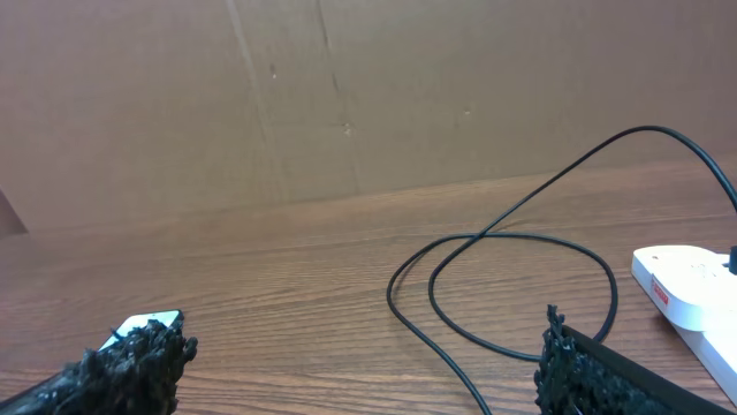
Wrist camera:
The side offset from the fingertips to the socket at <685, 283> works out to 23 cm right.
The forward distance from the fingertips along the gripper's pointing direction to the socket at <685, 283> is 15 cm.
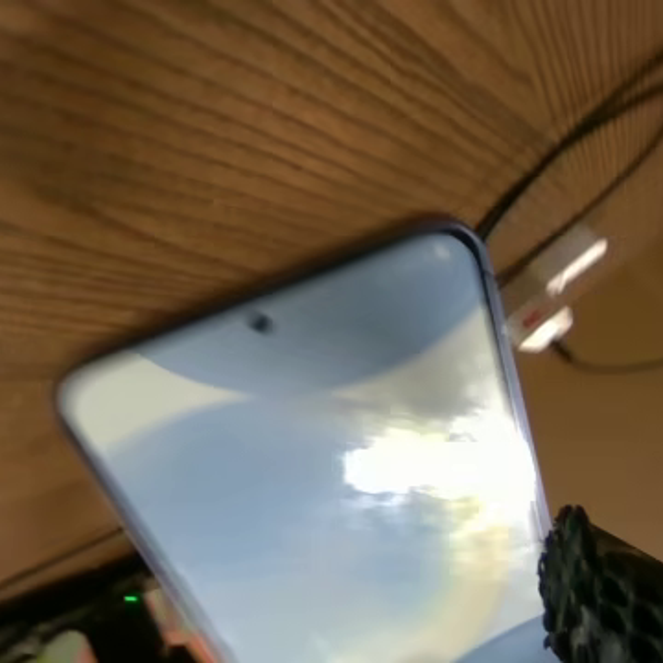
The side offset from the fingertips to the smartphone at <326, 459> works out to 1 cm right.
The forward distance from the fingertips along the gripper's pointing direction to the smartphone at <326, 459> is 2 cm.
